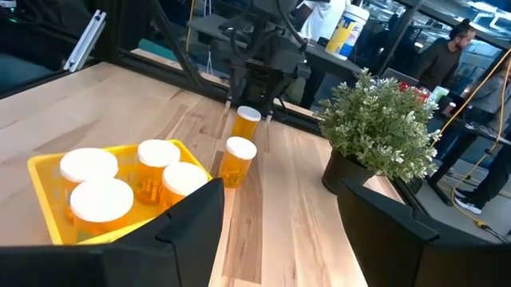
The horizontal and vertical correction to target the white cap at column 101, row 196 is 5.6 in to the left and 2.3 in down.
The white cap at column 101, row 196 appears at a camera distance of 8.4 in.
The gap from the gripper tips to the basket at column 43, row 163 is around 9.6 in.
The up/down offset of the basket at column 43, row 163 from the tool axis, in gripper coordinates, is 1.7 in down.
